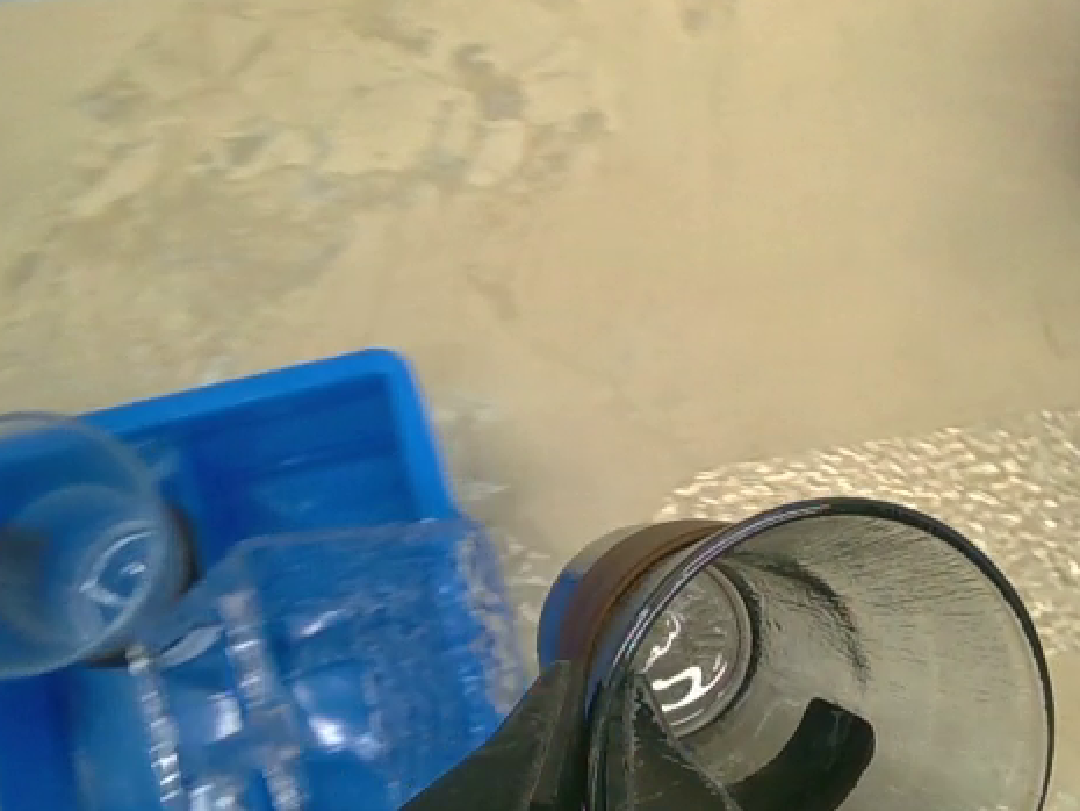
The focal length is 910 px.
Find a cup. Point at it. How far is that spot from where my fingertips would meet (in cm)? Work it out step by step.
Where the fingertips would meet: pixel (598, 684), depth ≈ 14.8 cm
Cup: pixel (38, 549), depth ≈ 32.7 cm
Forward = object depth − fingertip depth = 32.7 − 14.8 = 17.9 cm
Right of the fingertips ≈ -21.5 cm
Down from the fingertips ≈ -1.9 cm
Total distance = √(forward² + right² + down²) = √(17.9² + (-21.5)² + (-1.9)²) = 28.0 cm
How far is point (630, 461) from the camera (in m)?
0.42
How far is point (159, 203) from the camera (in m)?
0.42
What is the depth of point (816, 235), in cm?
46.0
